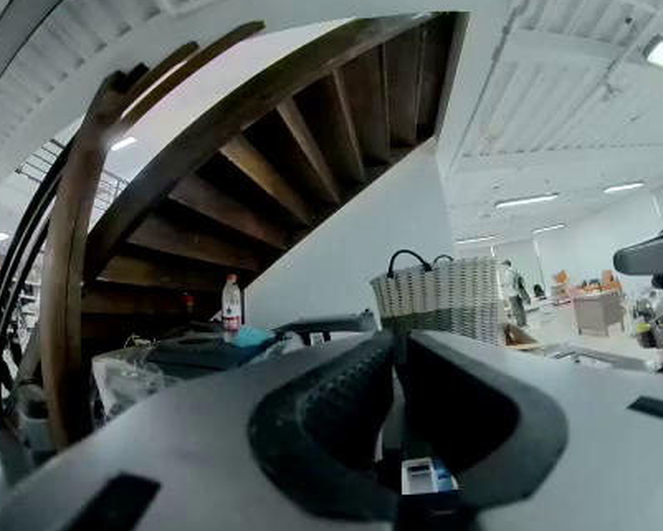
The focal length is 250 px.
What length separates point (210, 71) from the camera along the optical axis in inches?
36.12

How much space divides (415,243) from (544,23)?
1.870 metres

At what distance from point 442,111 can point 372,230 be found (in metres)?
1.095

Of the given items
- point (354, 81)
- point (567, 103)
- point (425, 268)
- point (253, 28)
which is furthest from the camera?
point (567, 103)

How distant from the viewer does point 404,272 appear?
0.719 m

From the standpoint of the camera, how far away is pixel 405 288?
71.9 cm

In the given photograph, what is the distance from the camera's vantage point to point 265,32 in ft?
2.849

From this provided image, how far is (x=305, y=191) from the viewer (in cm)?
172.8

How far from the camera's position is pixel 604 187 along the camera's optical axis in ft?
8.674

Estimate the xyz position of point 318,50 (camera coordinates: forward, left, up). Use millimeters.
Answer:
(801, 104, 863)

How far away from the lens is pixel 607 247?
334.4 cm

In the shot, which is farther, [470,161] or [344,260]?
[470,161]

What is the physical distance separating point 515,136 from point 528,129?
160mm

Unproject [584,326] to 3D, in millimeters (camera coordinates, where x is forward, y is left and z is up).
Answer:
(2988, -4160, -1356)

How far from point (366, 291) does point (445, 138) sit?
4.683 ft

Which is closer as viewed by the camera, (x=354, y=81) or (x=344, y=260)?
(x=354, y=81)

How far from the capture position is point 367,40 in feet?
2.473

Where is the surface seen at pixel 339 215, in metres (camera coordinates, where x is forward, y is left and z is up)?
(2.041, -0.061, 0.404)

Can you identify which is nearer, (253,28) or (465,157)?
(253,28)

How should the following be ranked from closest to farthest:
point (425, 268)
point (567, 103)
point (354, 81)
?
point (425, 268)
point (354, 81)
point (567, 103)

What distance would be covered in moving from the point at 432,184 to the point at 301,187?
3.590 feet

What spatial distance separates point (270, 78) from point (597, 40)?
218.4 centimetres

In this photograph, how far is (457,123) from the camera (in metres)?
1.486
